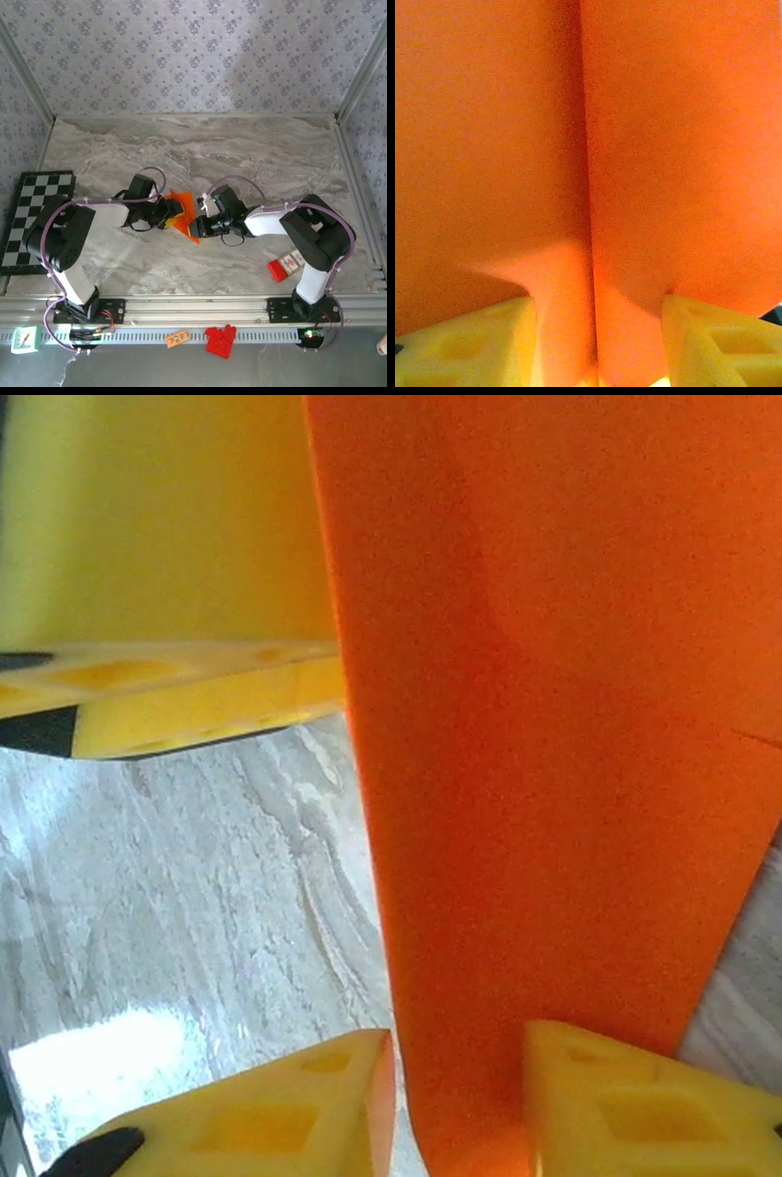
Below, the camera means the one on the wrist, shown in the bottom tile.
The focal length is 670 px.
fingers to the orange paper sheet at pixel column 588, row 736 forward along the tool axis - 0.4 inches.
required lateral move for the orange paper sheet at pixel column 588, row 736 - Right.
